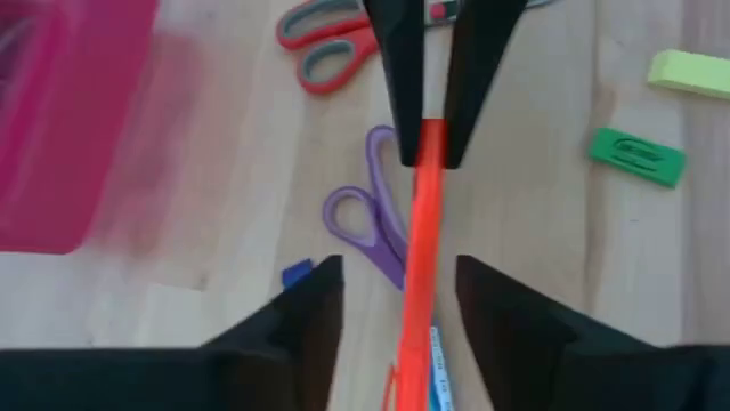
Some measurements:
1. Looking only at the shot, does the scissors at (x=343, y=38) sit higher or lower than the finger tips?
The scissors at (x=343, y=38) is higher in the shot.
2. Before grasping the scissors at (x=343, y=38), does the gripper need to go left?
Yes.
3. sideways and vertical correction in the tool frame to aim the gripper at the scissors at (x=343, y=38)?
Aligning the claw with the scissors at (x=343, y=38) in the tool frame takes 0.028 m to the left and 0.080 m up.
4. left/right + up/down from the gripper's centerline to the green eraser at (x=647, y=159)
Go 0.145 m to the right and 0.012 m up.
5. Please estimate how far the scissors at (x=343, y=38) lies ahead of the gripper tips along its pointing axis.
0.188 m ahead.
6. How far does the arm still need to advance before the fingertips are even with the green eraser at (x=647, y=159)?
Still 0.105 m.
